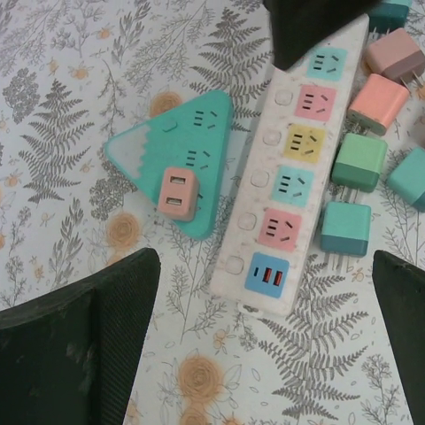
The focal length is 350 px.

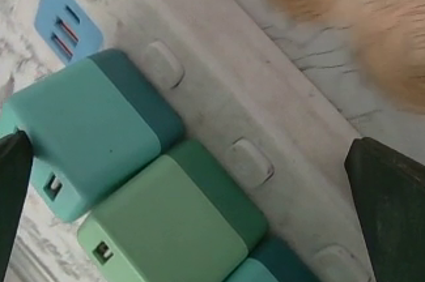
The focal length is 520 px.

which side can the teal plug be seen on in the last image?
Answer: left
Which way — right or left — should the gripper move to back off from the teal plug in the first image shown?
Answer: left
